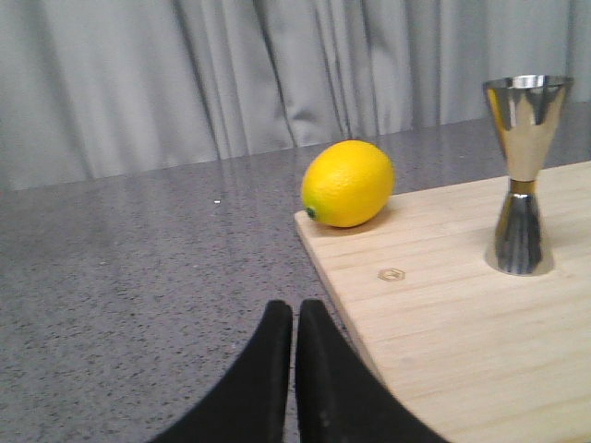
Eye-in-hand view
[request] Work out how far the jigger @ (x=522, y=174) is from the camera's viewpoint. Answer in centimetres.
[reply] I'd estimate 27.3 cm.
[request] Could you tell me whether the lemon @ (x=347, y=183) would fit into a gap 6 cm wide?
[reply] No.
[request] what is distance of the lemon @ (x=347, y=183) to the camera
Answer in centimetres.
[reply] 34.1 cm.
